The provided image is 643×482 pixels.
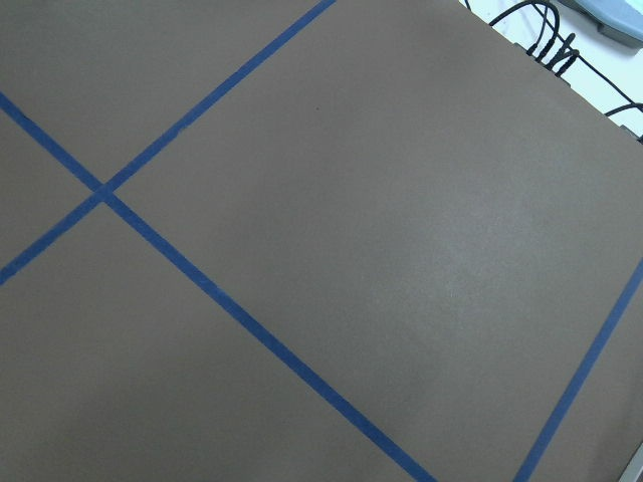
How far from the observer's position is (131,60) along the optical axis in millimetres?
413

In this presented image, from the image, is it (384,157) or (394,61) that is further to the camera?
(394,61)

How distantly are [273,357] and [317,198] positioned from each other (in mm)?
138

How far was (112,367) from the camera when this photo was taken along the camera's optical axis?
33.3 cm

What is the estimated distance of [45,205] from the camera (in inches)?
14.21

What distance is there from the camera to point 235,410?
33.8cm

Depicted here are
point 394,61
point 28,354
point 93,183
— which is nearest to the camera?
point 28,354

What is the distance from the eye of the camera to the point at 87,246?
0.357m

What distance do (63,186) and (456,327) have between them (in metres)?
0.337

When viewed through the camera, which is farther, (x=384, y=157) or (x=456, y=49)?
(x=456, y=49)

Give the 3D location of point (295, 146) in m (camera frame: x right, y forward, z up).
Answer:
(-0.024, 0.413, 0.083)

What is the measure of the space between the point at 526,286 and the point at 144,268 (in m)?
0.321

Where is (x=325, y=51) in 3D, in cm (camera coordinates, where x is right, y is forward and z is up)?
(0.2, 45.0, 18.2)

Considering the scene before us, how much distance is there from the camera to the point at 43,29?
40.8 centimetres

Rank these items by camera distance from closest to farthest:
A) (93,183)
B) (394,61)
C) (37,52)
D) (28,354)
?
(28,354)
(93,183)
(37,52)
(394,61)

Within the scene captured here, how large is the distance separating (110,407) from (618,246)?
45.4cm

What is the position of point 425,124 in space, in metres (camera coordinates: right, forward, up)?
(0.098, 0.443, 0.110)

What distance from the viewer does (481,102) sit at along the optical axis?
0.462m

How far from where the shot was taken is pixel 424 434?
35.4cm

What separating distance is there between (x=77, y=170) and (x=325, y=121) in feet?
0.698

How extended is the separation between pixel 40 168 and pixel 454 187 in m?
0.351

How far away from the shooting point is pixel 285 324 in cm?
36.3

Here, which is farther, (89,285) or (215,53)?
(215,53)
